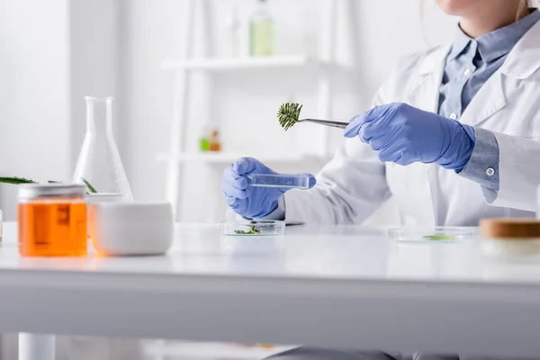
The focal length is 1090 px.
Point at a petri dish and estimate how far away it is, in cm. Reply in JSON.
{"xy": [432, 234], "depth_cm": 116.4}
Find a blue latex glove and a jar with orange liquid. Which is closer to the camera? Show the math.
Blue latex glove: at (414, 136), depth ~ 129.5 cm
Jar with orange liquid: at (52, 220), depth ~ 100.4 cm
Compare the depths: 100.4 < 129.5
Answer: jar with orange liquid
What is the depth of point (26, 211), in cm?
100.4
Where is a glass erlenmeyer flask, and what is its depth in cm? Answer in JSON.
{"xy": [101, 155], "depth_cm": 119.4}
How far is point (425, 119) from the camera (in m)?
1.301
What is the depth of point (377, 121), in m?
1.277
